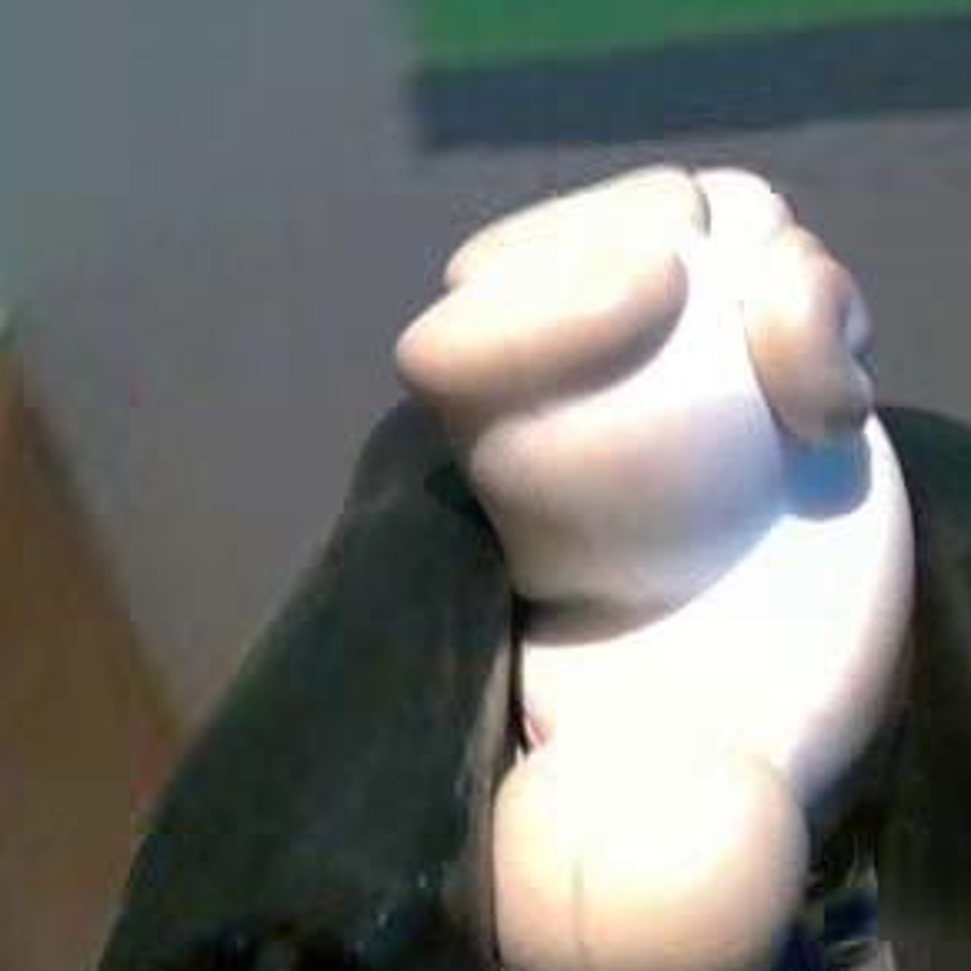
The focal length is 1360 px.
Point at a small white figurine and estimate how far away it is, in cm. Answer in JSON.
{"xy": [635, 362], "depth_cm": 7.1}
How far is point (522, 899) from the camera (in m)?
0.066
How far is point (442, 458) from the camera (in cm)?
8.1
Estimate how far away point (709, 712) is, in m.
0.070
